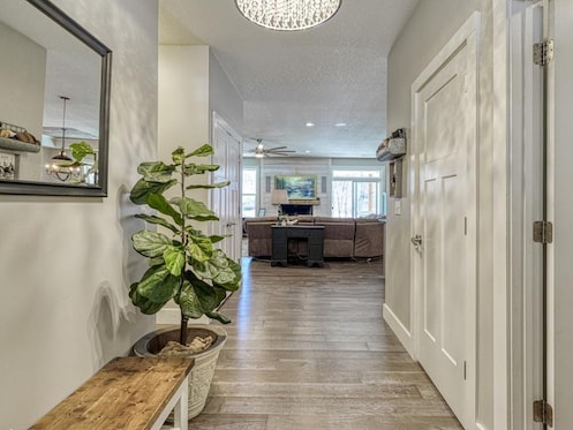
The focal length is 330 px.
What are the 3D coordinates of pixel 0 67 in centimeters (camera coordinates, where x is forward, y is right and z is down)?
(103, -86, -45)

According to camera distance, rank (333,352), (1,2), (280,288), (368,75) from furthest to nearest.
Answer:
(280,288), (368,75), (333,352), (1,2)

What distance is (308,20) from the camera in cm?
134

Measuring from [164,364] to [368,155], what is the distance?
30.7 ft

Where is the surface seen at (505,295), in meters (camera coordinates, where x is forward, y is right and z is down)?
(1.29, 0.88, 0.32)

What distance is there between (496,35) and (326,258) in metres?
5.59

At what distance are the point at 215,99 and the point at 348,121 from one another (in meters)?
3.25

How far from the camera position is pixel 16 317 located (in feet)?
3.65

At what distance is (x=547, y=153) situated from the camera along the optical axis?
1.23m

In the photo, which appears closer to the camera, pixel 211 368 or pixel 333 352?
pixel 211 368

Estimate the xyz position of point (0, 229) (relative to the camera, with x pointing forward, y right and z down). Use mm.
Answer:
(1047, -865, 45)

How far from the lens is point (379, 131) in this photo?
6768 millimetres

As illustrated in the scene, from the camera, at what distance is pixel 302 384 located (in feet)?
6.97

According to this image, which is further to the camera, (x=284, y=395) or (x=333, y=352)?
(x=333, y=352)

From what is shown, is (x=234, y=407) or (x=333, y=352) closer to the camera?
(x=234, y=407)

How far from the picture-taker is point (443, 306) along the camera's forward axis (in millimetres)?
1944

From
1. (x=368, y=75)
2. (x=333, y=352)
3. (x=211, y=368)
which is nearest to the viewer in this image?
(x=211, y=368)

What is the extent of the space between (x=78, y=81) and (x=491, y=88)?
174 centimetres

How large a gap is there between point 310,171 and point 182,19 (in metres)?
8.18

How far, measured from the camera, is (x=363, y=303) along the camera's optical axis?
12.4 feet

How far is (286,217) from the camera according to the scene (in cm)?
649

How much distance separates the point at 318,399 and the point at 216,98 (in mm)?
2888

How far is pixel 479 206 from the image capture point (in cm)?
150
